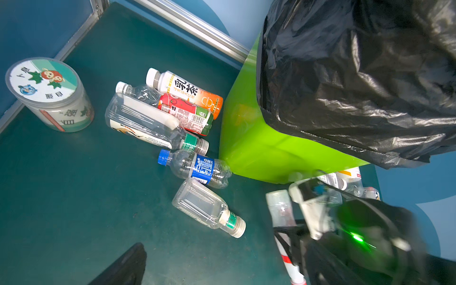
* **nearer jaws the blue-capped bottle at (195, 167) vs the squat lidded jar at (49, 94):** The blue-capped bottle
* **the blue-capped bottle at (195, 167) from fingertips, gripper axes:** Left: 57 mm, down: 79 mm and forward: 219 mm
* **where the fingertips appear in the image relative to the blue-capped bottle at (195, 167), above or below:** Below
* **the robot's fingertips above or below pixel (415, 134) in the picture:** Below
